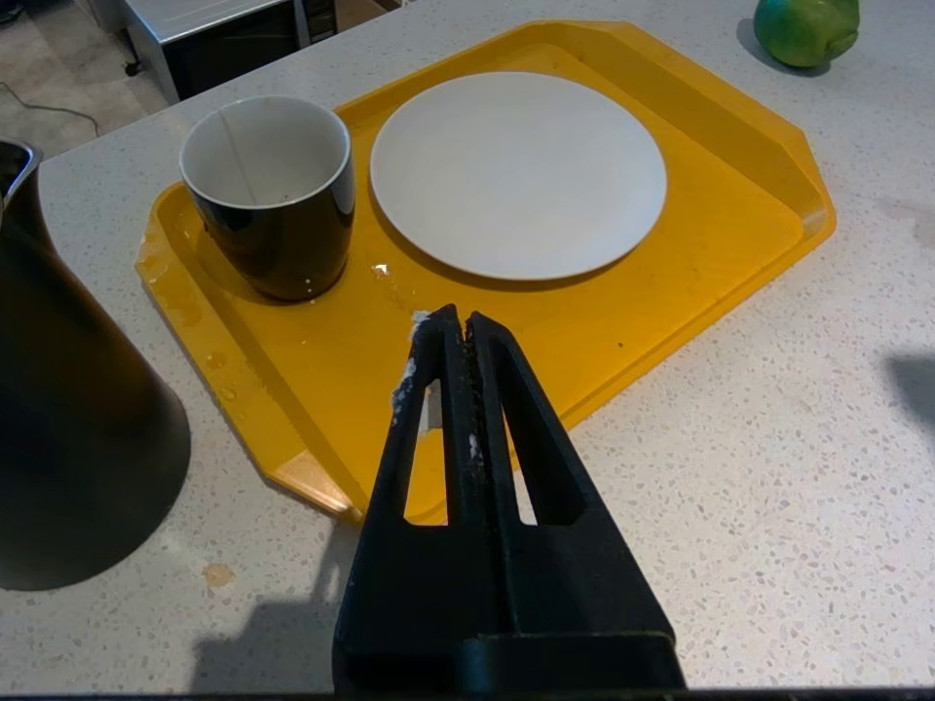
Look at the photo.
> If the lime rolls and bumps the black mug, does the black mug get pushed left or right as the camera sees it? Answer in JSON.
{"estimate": "left"}
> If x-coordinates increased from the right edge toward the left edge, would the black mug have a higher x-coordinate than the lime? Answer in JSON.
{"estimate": "yes"}
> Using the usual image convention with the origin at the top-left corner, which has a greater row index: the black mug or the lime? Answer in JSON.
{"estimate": "the black mug"}
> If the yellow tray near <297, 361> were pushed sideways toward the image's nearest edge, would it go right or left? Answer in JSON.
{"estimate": "left"}
